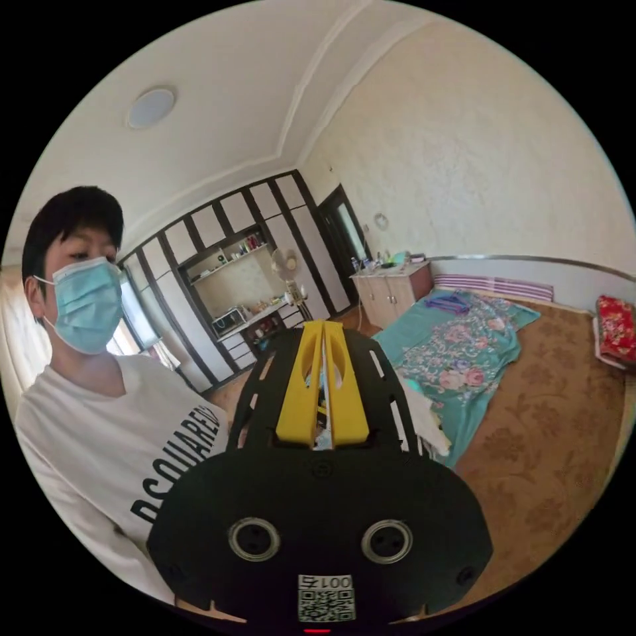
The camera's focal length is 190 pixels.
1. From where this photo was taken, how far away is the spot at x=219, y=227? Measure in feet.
10.3 feet
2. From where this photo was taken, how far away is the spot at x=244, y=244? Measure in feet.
11.6 feet
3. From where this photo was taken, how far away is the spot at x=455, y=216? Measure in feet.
4.6 feet
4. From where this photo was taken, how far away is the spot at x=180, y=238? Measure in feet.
9.5 feet
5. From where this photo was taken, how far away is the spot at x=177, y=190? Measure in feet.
6.7 feet
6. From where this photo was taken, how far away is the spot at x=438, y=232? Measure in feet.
5.6 feet
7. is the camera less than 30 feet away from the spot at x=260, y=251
yes
